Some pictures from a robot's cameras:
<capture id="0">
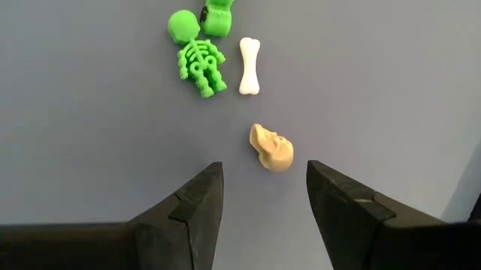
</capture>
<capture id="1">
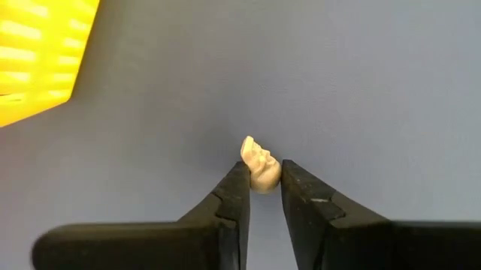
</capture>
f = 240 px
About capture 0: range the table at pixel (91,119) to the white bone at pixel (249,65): 7 centimetres
